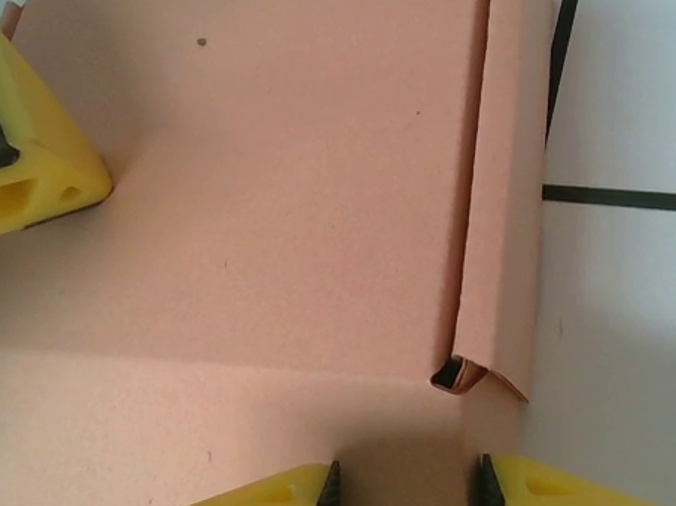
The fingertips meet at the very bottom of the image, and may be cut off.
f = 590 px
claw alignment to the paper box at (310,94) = left 1 inch; up 2 inches
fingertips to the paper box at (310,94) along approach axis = 2 inches
